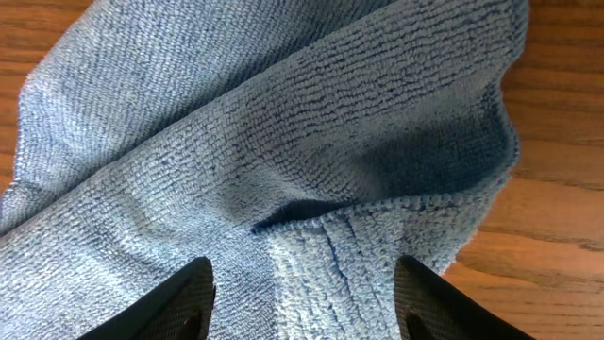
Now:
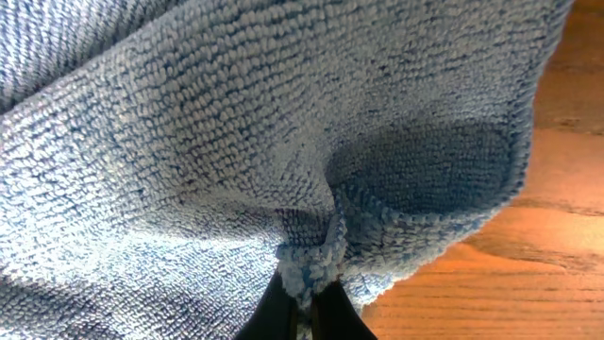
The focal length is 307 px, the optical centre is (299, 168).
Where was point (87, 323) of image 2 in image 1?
hidden
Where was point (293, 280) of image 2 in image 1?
moved
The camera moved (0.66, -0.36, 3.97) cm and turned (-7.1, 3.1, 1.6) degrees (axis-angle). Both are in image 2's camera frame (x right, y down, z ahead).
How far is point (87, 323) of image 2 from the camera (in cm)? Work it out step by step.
In image 1: hidden, so can't triangulate
Depth ≈ 10.9 cm
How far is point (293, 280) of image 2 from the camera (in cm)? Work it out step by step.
In image 1: it moved, so can't triangulate
Depth ≈ 7.6 cm
